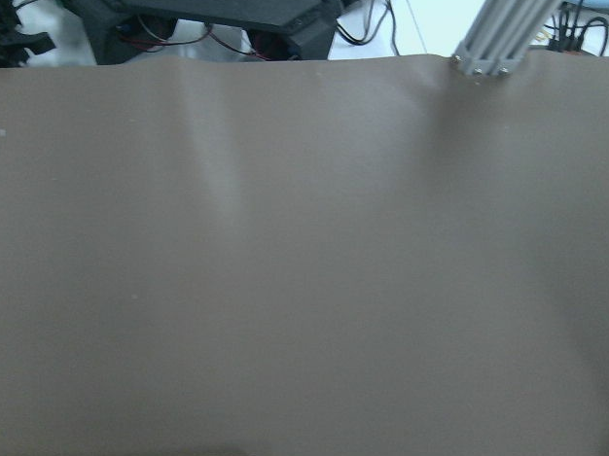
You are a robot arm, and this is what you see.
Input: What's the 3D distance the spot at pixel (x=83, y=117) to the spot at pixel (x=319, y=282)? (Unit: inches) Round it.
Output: Approx. 11 inches.
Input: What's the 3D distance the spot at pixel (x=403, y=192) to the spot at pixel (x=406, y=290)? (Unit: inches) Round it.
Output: Approx. 4 inches.
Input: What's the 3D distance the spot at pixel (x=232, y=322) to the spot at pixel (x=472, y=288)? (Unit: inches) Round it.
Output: Approx. 9 inches.
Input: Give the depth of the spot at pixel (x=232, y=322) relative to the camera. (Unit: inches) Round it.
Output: Approx. 14 inches.
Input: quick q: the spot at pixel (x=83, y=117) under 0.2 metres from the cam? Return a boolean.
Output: False
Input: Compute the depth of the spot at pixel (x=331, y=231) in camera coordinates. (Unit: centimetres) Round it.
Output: Approx. 41 centimetres.
